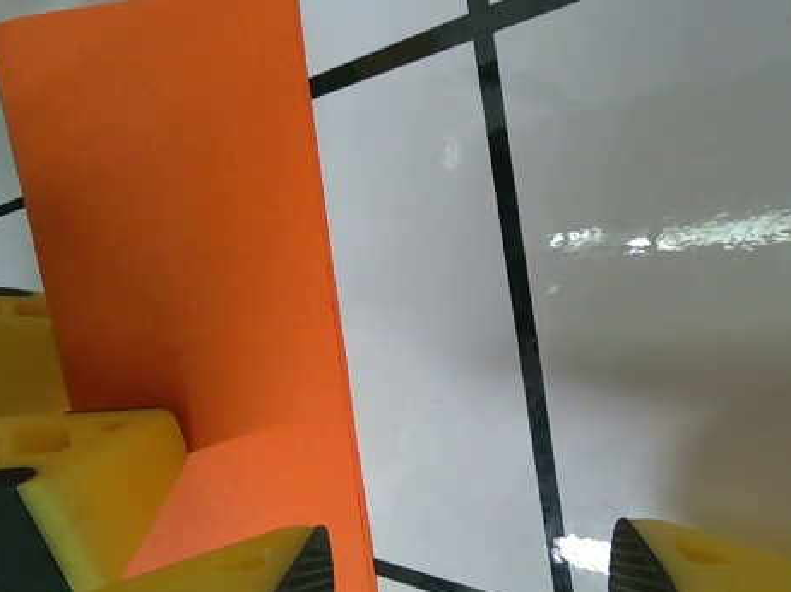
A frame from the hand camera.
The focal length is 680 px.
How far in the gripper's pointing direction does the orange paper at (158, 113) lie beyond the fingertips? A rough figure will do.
Around 3 inches
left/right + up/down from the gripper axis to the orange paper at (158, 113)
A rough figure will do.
Left 3 inches, up 2 inches
